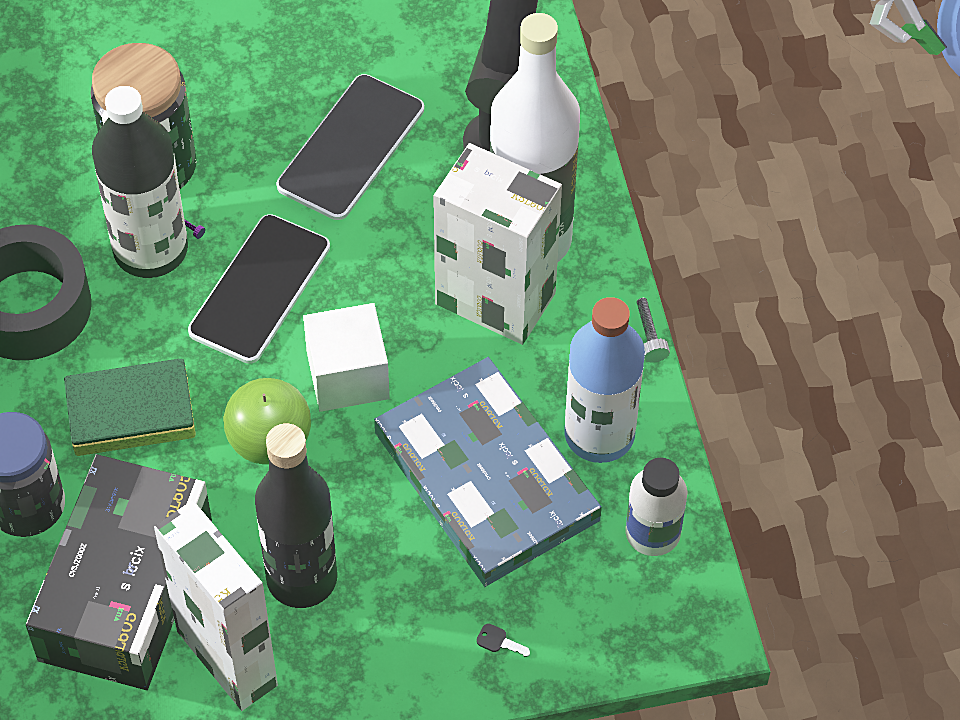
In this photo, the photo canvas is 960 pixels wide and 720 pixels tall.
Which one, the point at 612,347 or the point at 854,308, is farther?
the point at 854,308

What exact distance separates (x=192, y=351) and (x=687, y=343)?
1.180 m

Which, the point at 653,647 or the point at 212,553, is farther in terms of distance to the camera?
the point at 653,647

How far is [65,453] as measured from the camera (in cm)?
220.2

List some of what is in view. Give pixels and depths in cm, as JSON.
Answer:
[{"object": "bottle", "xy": [295, 523], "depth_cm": 200.4}]

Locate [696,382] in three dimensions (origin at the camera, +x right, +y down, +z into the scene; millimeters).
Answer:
(279, 29, 3284)

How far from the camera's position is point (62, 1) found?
96.96 inches

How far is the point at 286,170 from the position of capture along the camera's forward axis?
2.350 m

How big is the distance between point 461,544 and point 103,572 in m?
0.299

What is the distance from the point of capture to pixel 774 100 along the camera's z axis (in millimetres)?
3521

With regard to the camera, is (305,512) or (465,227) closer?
(305,512)

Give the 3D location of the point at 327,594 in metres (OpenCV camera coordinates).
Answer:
(-0.127, 0.196, 2.128)

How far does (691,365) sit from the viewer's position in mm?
3297

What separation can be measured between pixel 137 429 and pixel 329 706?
0.985 ft

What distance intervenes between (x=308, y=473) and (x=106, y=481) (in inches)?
8.49

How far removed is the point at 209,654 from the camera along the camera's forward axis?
2055 mm

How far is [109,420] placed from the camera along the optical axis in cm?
219.0

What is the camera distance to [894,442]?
10.627 feet
